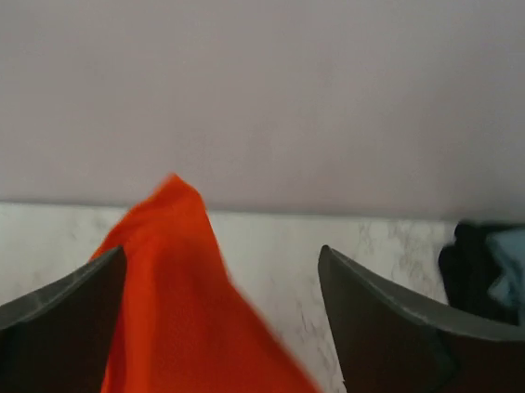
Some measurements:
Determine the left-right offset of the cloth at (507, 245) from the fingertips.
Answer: Right 28.6 centimeters.
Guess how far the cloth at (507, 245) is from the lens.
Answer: 36.1 centimeters.
